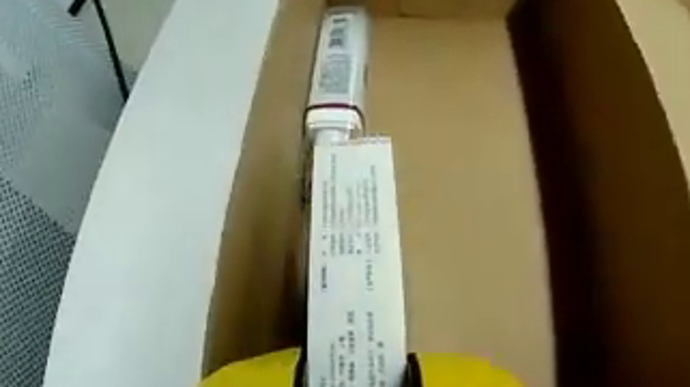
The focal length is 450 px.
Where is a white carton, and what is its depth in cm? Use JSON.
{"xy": [353, 379], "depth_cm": 10.7}
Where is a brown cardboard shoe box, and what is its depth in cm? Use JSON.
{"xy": [622, 228], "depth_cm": 16.6}
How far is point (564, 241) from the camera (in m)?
0.206
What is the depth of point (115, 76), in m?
0.286
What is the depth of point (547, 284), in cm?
19.7
